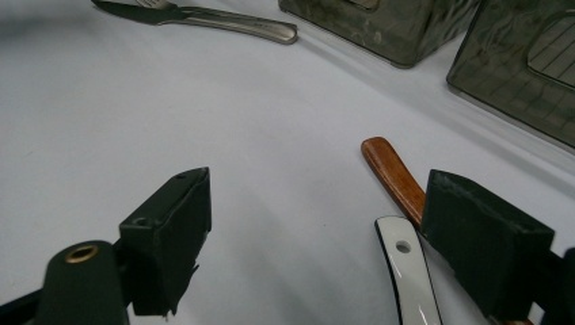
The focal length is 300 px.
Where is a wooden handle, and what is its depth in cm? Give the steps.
Location: (395, 178)
Edges: (385, 189), (408, 173)
Span in the image = √((408 - 385)² + (189 - 173)²) = 28 px
True span ≈ 1.5 cm
Distance = focal length · true span / span in the image = 300 · 1.5 / 28 = 16.1 cm
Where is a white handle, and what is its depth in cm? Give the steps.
Location: (408, 271)
Edges: (392, 275), (426, 266)
Span in the image = √((426 - 392)² + (275 - 266)²) = 35 px
True span ≈ 1.4 cm
Distance = focal length · true span / span in the image = 300 · 1.4 / 35 = 12.0 cm
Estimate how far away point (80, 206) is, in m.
0.156
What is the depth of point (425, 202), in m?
0.096
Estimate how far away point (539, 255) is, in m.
0.062
